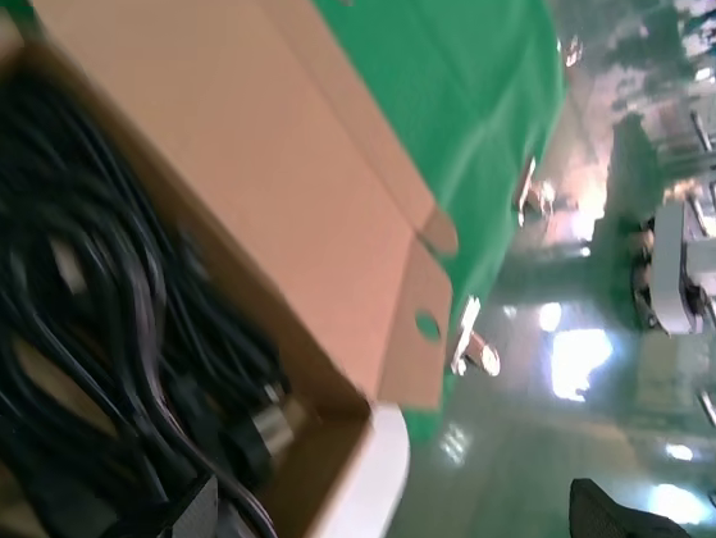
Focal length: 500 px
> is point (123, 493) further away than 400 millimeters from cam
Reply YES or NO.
NO
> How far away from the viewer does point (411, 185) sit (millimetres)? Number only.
428
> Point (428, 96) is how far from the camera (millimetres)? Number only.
466
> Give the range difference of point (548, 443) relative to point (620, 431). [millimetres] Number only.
-588
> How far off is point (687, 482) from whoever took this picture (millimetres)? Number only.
3325
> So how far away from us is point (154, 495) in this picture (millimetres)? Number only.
209
